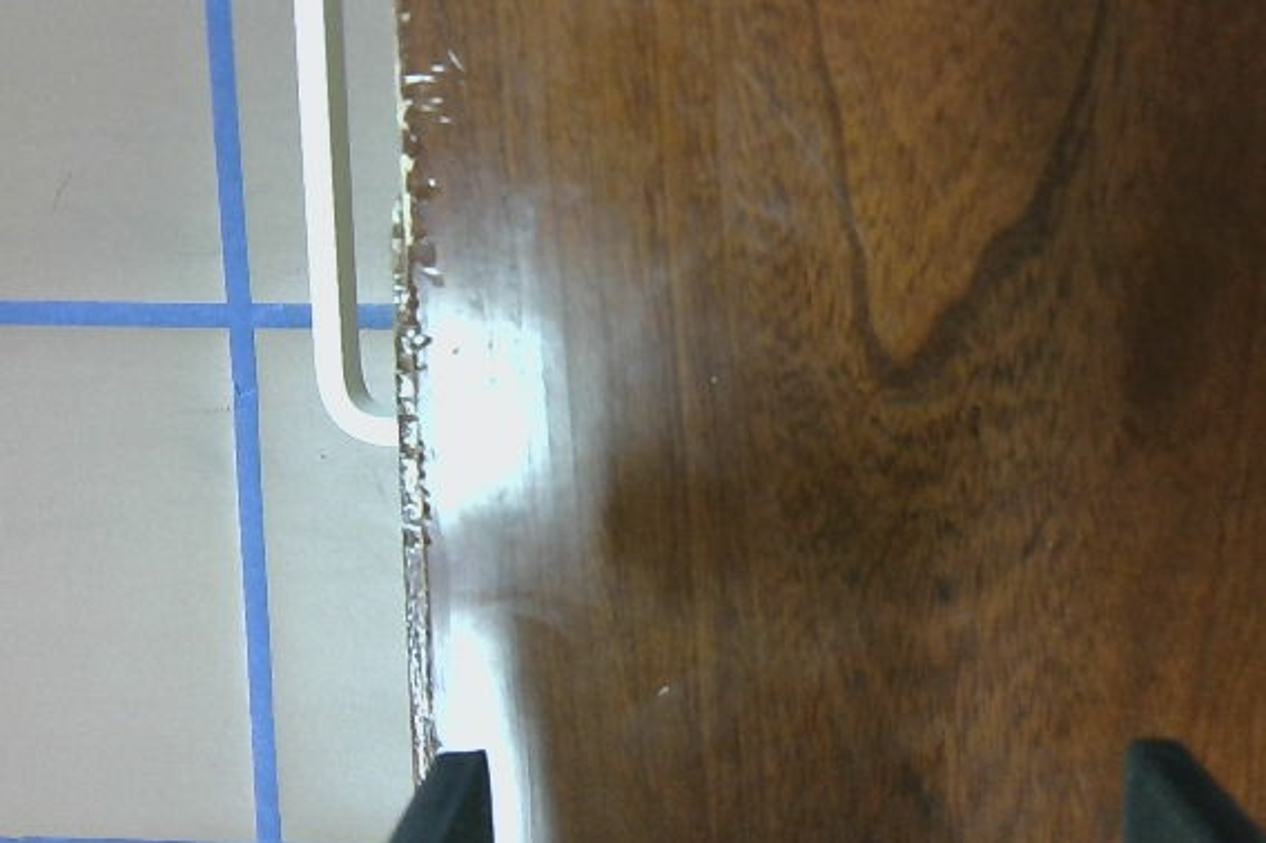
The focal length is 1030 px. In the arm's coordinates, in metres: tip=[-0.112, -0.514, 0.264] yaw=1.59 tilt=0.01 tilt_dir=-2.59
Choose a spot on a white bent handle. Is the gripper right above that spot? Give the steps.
White bent handle: at (348, 404)
Where the gripper would land: (782, 638)
Gap right in the image ≈ -0.108 m
Gap up in the image ≈ 0.046 m
Image right, in the arm's axes = (cos(yaw), sin(yaw)) = (cos(1.59), sin(1.59)) = (-0.019, 1.000)
Image up, in the arm's axes = (-sin(yaw), cos(yaw)) = (-1.000, -0.019)
Move = gap right * image right + gap up * image up = -0.108 * (-0.019, 1.000) + 0.046 * (-1.000, -0.019) = (-0.044, -0.109) m
Target = tip + move = (-0.112, -0.514) + (-0.044, -0.109) = (-0.156, -0.623) m
Distance to move = sqrt((-0.044)^2 + (-0.109)^2) = 0.118 m
Lined up (within 0.02 m)? 0.118 >= 0.02, so no
